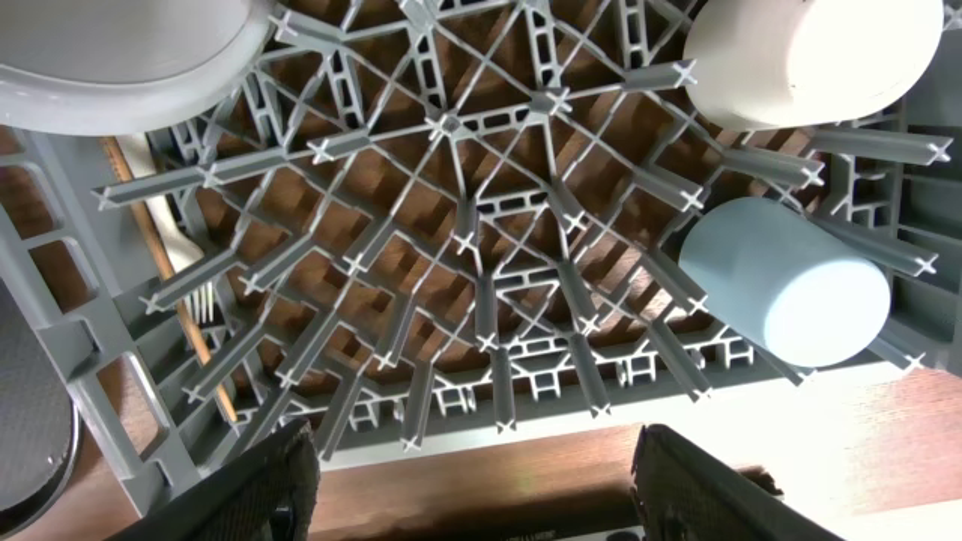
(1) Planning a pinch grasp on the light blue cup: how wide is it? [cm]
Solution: Around 6.7 cm
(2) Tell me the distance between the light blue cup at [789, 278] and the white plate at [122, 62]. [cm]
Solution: Around 29.6 cm
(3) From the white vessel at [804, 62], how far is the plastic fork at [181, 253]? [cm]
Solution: Around 35.1 cm
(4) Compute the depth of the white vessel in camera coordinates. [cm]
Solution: Around 19.0 cm
